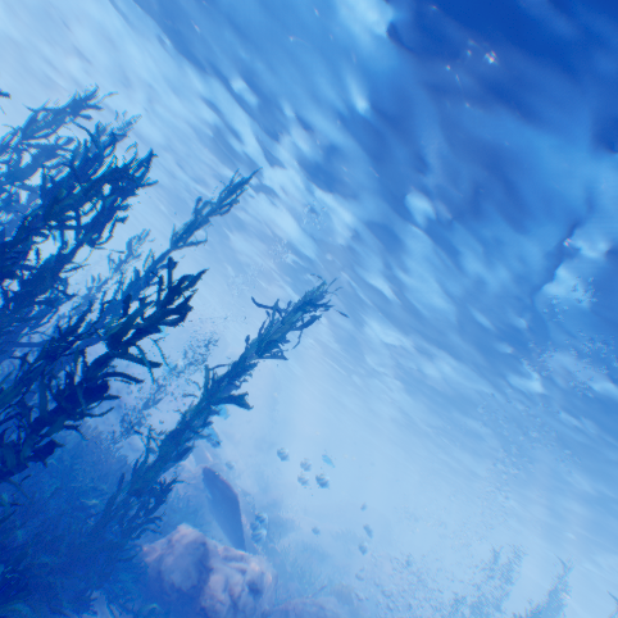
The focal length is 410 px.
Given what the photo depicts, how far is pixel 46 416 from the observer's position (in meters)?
5.28

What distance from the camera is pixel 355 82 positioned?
1100 cm

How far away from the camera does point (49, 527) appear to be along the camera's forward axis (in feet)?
23.3

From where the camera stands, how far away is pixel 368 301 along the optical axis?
21.1 metres

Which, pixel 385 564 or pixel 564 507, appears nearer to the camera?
pixel 564 507

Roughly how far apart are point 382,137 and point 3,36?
27975 mm

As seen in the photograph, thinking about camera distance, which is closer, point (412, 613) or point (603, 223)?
point (603, 223)

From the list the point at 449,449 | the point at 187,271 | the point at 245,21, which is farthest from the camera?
the point at 187,271

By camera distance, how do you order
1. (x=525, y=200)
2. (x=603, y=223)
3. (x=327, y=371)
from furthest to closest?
(x=327, y=371), (x=525, y=200), (x=603, y=223)

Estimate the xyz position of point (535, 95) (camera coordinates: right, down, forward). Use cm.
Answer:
(435, -411, 855)

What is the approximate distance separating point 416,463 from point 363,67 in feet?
150

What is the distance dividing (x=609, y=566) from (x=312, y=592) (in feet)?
83.2

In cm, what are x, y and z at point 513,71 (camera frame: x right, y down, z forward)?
(388, -454, 845)

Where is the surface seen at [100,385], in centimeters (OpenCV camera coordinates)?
(-311, 114, 583)

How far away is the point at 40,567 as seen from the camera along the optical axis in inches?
266

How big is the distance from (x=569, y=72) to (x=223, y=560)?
488 inches

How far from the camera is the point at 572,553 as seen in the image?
33725mm

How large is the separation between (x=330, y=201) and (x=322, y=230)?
2273 millimetres

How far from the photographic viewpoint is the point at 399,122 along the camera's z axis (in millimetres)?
11110

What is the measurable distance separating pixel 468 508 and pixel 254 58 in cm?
5146

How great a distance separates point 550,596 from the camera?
1945 cm

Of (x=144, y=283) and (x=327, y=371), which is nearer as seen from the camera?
(x=144, y=283)

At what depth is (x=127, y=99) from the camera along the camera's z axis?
67.9 ft
